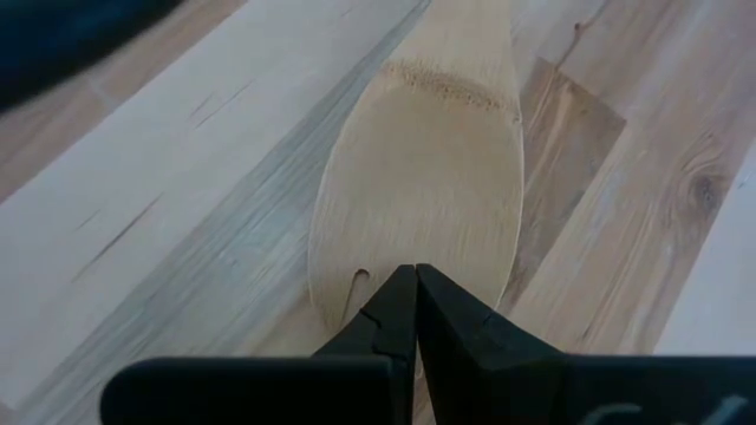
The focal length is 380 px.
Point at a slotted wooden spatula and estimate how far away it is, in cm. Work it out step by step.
Pixel: (418, 204)
Edges: (328, 164), (522, 164)
Size in the image = 522 - 328 = 194 px
Physical size ≈ 5.6 cm
Depth = focal length × physical size / size in the image = 380 × 5.6 / 194 = 11.0 cm
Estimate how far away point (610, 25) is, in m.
0.123
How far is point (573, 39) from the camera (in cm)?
12.0
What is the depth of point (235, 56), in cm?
10.6
